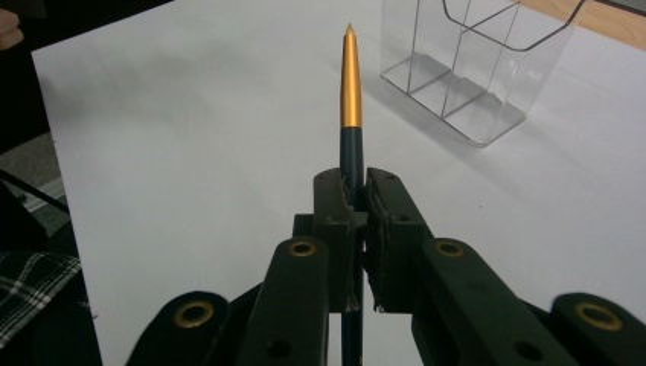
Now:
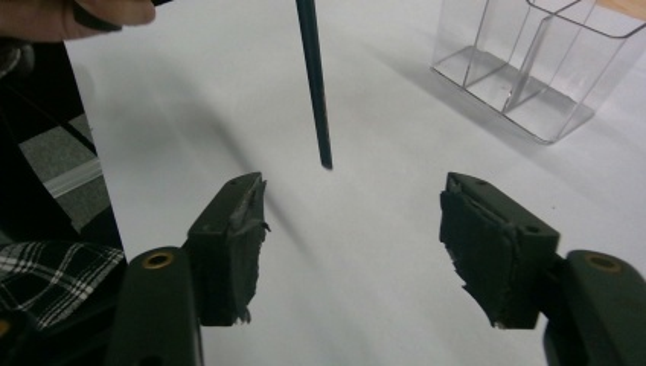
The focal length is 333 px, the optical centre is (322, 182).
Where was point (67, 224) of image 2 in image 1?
[42, 234]
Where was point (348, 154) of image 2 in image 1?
[295, 161]
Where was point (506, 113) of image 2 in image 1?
[445, 118]
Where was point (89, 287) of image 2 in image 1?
[46, 296]
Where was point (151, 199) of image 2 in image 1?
[108, 208]
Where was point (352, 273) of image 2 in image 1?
hidden
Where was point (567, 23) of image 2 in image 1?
[481, 37]
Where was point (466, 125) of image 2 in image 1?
[409, 130]
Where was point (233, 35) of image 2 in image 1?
[196, 47]
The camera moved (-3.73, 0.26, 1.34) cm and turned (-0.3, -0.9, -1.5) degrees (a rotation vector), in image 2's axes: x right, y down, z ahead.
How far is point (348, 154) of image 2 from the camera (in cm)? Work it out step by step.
In image 1: (295, 161)
Lens distortion: small
Without the rotation = (295, 161) rotated by (0.3, 0.9, 1.5) degrees = (301, 159)
Shift in x = 301 − 348 = -47 px
Pixels from centre = 301 − 322 = -21 px
Depth = (focal length × move right − pixels from centre × move ahead) ÷ shift = (333 × (-3.73) − (-21) × 1.34) ÷ (-47) = (-1242.09 − (-28.14)) ÷ (-47) = -1213.95 ÷ (-47) = 25.8 cm
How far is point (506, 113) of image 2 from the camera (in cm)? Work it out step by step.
In image 1: (445, 118)
Lens distortion: small
Without the rotation = (445, 118) rotated by (0.3, 0.9, 1.5) degrees = (453, 119)
Shift in x = 453 − 506 = -53 px
Pixels from centre = 453 − 322 = 131 px
Depth = (focal length × move right − pixels from centre × move ahead) ÷ shift = (333 × (-3.73) − 131 × 1.34) ÷ (-53) = (-1242.09 − 175.54) ÷ (-53) = -1417.63 ÷ (-53) = 26.7 cm
